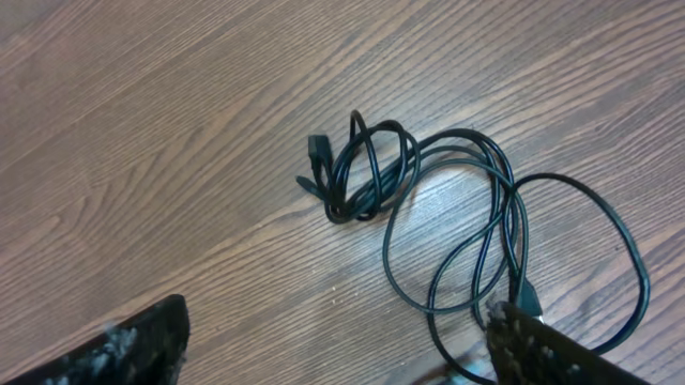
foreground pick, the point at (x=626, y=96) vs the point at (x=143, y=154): the point at (x=626, y=96)
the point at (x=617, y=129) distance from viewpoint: 276 mm
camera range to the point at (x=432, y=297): 279 mm
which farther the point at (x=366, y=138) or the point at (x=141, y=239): the point at (x=141, y=239)
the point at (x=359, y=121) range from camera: 307 mm
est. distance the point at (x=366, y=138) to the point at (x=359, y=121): 27 mm
